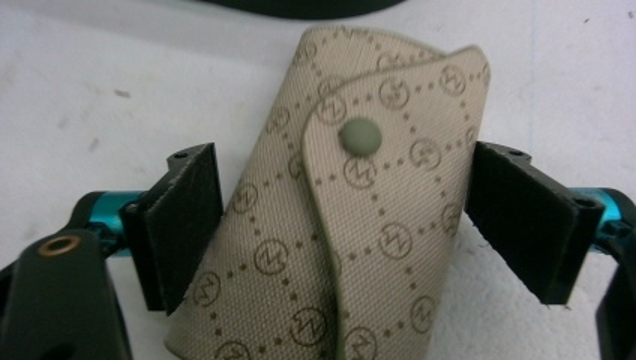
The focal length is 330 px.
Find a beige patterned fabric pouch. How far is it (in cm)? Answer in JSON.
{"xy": [317, 285], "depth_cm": 7.2}
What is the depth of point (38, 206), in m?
0.104
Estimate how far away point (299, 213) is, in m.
0.076
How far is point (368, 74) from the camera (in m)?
0.083
